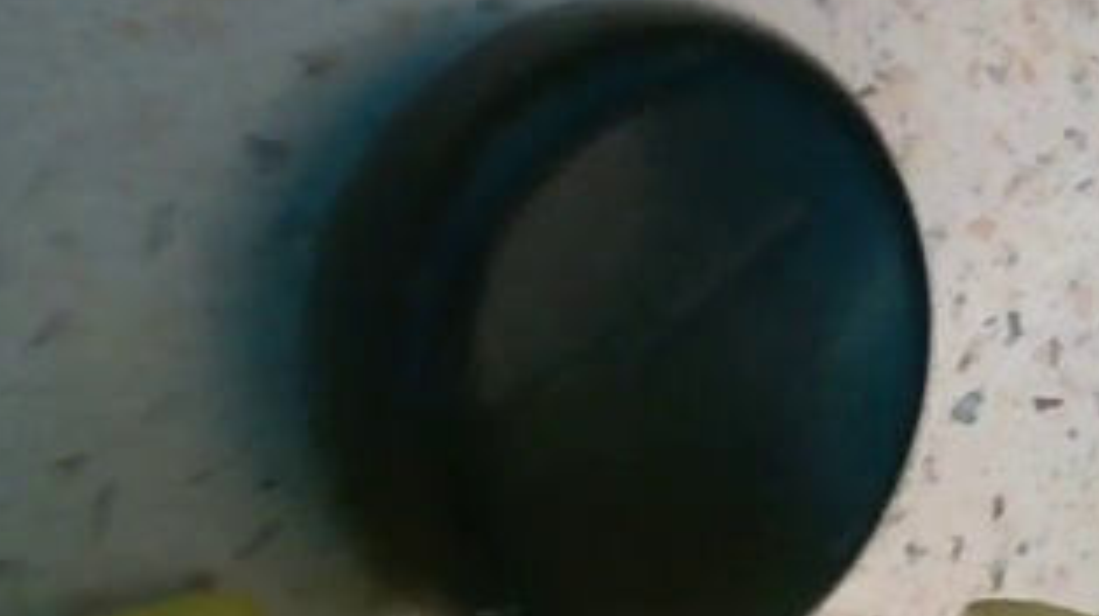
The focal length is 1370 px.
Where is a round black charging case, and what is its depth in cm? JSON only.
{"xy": [642, 344], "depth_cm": 8.8}
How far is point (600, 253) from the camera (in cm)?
8.6
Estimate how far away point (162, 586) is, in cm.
9.2
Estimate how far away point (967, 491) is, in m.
0.135
